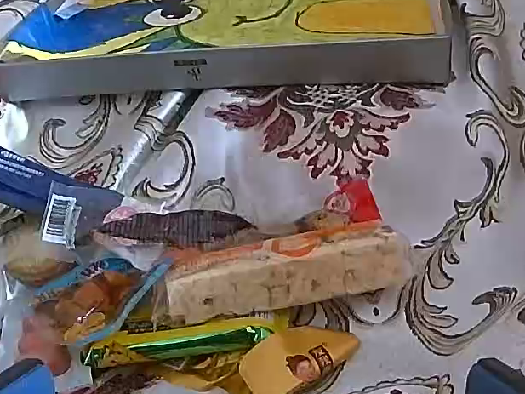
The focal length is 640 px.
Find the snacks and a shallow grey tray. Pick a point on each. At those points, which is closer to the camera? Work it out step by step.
Snacks: at (185, 289), depth ~ 31.1 cm
Shallow grey tray: at (237, 72), depth ~ 43.9 cm
Comparison: 31.1 < 43.9
Answer: snacks
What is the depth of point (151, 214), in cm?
36.3
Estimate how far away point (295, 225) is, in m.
0.38
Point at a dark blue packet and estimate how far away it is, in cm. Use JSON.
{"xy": [22, 182], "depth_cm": 39.5}
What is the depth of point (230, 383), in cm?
30.8
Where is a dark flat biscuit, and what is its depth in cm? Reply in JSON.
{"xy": [177, 226], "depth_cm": 36.0}
